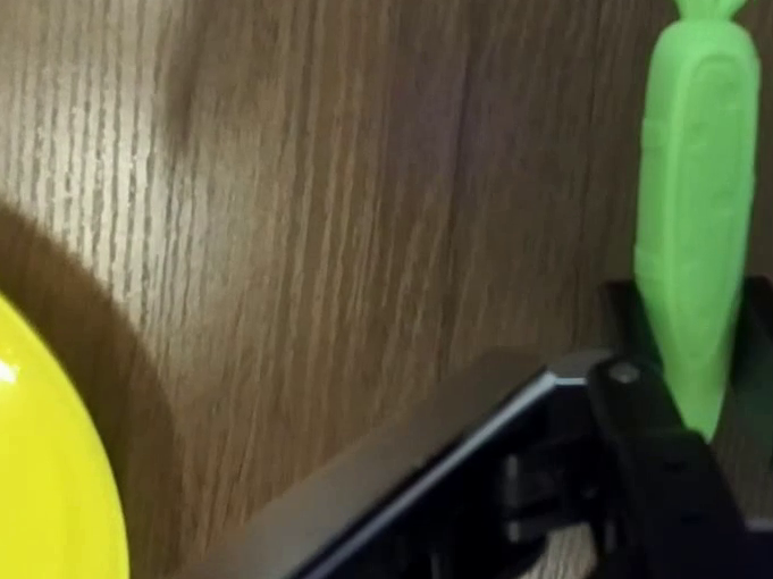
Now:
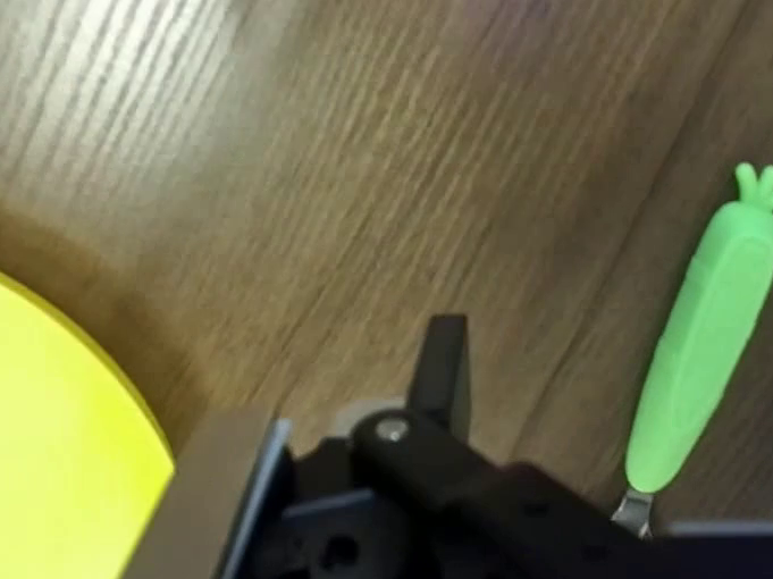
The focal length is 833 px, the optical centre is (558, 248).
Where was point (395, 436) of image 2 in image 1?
on the gripper
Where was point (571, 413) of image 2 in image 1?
[504, 161]
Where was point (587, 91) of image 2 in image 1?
out of view
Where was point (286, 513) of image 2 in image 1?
on the gripper
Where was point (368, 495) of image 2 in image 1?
on the gripper
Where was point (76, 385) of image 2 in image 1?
out of view
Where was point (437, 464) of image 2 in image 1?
on the gripper
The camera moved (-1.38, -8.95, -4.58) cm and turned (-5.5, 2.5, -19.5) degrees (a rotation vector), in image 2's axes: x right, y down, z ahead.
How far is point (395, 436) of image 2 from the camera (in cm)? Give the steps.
Same point in image 1: it moves with the camera, so can't triangulate
Depth by eye: about 11.2 cm
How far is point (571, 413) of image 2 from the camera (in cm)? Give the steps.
Same point in image 1: (504, 161)
Lens distortion: small
With the camera's turn undone = (504, 161) rotated by (5.5, -2.5, 19.5) degrees = (513, 61)
Shift in y = 61 - 413 = -352 px
Pixels from centre = 61 - 248 = -187 px
Depth = (focal length * move down - pixels from centre * move ahead) / shift = (833 * (-8.95) - (-187) * (-4.58)) / (-352) = (-7455.35 - 856.46) / (-352) = -8311.81 / (-352) = 23.6 cm
